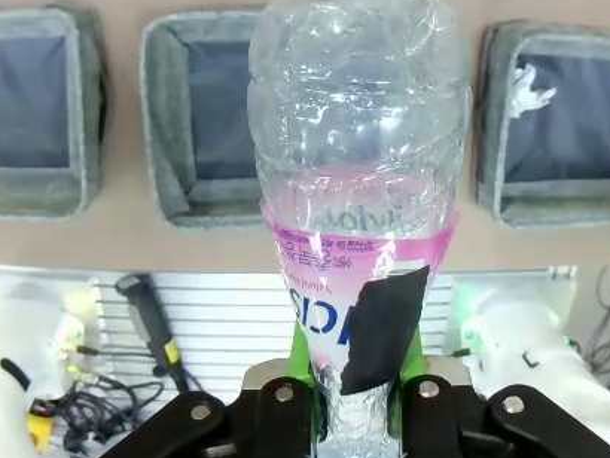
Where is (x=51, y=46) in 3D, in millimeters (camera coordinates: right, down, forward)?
(-286, -199, 534)

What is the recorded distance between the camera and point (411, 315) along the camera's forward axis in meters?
0.108

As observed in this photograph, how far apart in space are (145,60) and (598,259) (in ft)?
2.141

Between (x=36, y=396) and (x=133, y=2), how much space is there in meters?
0.583

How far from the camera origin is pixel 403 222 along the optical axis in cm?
9.9

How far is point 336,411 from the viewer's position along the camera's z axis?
0.377 feet

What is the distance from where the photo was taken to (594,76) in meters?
0.582

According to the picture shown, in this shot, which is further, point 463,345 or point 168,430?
point 463,345

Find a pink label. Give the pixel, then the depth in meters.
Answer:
[357, 249], 0.099 meters

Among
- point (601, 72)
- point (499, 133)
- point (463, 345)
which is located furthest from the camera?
point (463, 345)

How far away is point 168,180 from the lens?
0.559m

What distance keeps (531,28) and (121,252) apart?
549mm

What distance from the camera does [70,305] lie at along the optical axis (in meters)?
0.832

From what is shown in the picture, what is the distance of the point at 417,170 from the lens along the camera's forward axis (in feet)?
0.318

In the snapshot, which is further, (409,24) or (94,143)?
(94,143)

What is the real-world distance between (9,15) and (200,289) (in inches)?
20.18

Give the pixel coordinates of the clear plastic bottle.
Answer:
(357, 150)

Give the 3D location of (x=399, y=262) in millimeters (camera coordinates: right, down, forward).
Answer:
(18, 6, 101)

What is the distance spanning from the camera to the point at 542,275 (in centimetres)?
86.7
